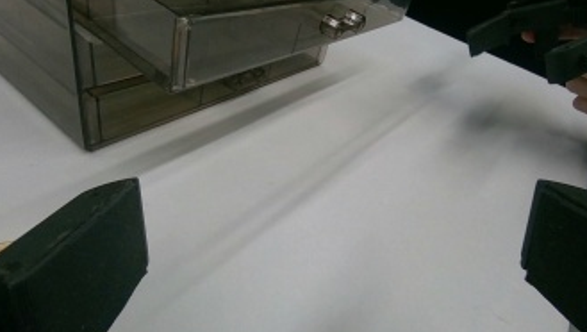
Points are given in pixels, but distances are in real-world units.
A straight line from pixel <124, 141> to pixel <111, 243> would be 17.3 cm long.
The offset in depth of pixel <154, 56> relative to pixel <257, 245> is -4.7 cm.
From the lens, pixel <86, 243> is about 6.7 cm away.
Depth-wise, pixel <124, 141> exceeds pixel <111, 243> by 15.7 cm.
